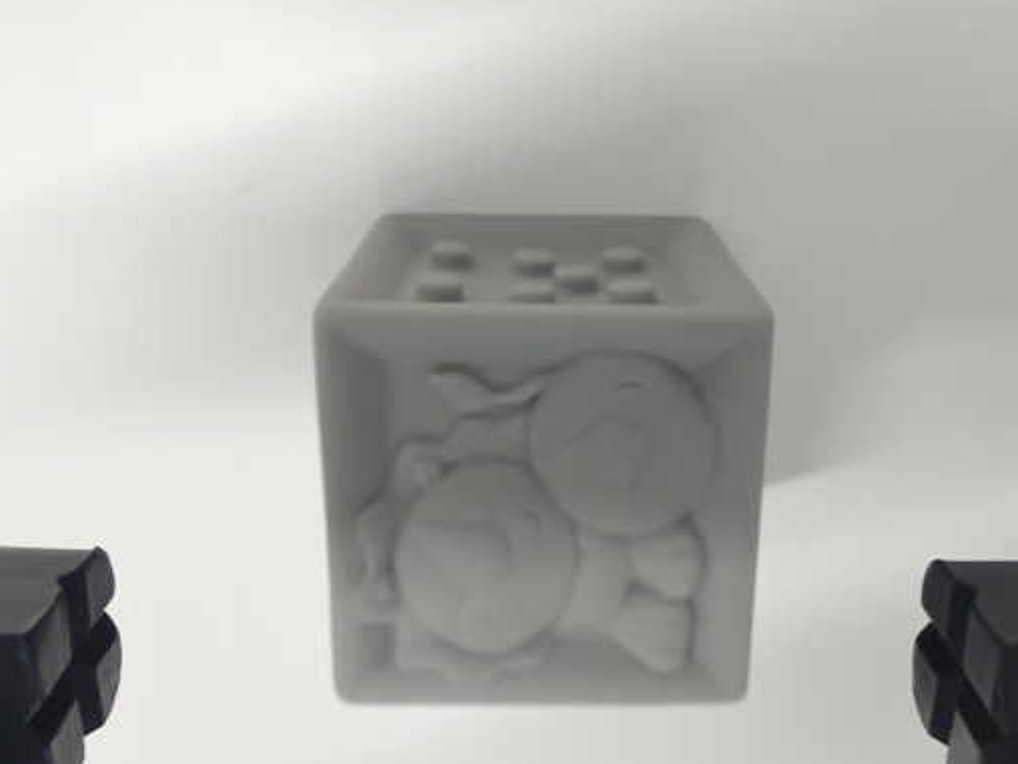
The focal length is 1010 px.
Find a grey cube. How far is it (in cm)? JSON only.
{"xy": [544, 386], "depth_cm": 12.3}
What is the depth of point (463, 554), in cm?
12.8
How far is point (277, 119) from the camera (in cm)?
16.5
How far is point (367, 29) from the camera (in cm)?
16.0
